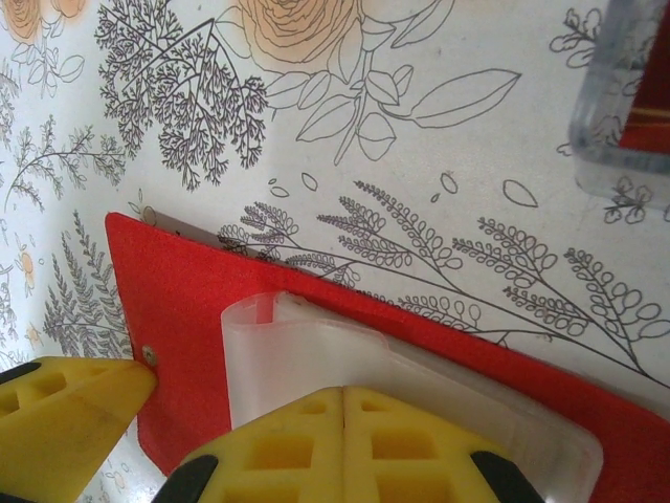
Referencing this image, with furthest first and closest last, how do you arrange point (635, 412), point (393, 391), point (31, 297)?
point (31, 297), point (393, 391), point (635, 412)

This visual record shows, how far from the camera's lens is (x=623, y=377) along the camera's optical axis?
6.9 centimetres

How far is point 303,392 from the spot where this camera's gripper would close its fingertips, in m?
0.02

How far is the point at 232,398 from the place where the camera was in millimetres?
122

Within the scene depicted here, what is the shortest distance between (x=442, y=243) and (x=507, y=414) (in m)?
0.04

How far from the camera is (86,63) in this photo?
0.480 feet

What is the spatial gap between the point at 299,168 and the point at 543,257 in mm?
58

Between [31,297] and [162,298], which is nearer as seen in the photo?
[162,298]

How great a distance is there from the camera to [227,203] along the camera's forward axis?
11.7cm

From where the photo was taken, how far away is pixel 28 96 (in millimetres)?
178

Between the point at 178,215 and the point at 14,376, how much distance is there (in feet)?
0.27

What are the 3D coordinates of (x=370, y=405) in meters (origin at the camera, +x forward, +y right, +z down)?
(0.081, 0.006, 0.031)

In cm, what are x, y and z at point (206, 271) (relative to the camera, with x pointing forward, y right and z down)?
(12.2, -3.9, 0.6)

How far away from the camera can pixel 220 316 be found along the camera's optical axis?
123 mm

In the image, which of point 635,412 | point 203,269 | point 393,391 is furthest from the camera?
point 203,269

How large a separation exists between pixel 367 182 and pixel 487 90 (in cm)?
3.0

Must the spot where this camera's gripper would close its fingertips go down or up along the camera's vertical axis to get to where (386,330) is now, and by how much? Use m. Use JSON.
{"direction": "up", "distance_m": 0.018}

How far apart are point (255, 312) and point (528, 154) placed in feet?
0.25

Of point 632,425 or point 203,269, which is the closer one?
point 632,425

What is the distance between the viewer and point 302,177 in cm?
10.0

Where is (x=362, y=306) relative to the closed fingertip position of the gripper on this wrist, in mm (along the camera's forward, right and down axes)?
(2, 5, -23)

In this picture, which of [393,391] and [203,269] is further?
[203,269]

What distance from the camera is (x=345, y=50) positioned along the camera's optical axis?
0.287 feet

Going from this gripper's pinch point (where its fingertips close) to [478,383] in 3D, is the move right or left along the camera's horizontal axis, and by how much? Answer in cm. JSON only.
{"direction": "right", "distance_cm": 2.7}

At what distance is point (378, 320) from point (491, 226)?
0.108 ft

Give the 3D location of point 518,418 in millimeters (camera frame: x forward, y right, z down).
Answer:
(76, 34, 31)

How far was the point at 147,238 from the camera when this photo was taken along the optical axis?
0.14m
